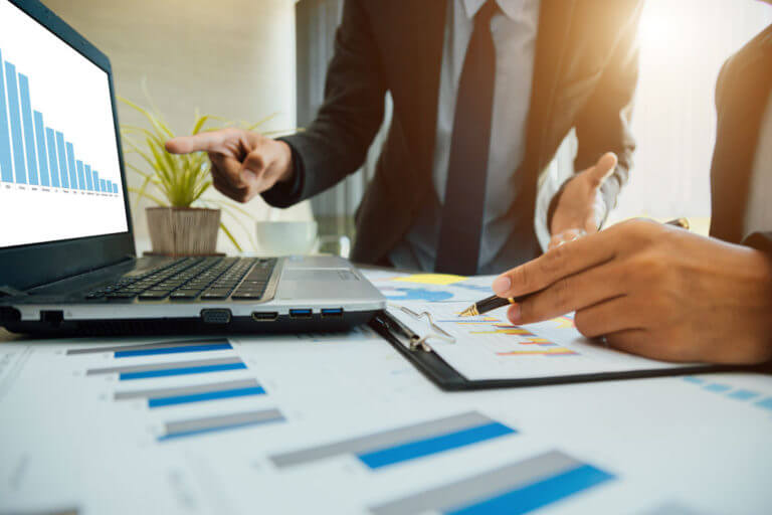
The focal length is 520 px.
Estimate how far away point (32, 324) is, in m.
0.298
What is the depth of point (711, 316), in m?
0.275
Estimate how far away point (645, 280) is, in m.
0.284
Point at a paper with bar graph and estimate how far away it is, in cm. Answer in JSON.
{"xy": [516, 345], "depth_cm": 31.0}
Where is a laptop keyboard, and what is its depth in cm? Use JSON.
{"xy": [194, 280], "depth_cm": 37.3}
